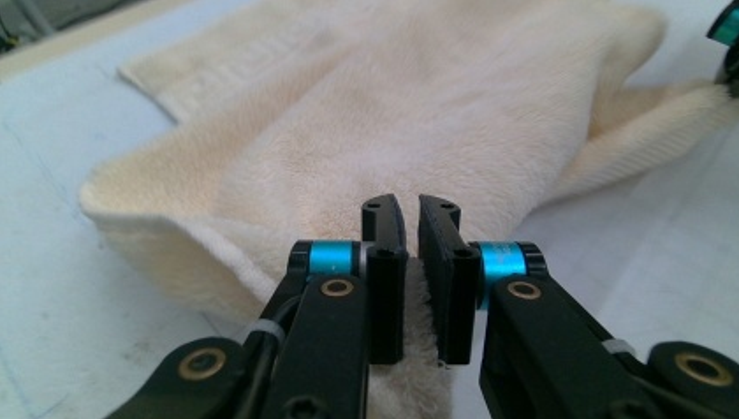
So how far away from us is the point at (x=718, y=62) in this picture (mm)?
about 284 millimetres
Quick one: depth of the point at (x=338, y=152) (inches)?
about 8.1 inches
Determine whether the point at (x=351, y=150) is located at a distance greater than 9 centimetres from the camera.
yep
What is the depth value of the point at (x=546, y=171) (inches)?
about 6.9 inches
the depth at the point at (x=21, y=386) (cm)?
about 15.4 centimetres
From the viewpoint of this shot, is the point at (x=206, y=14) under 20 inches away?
yep
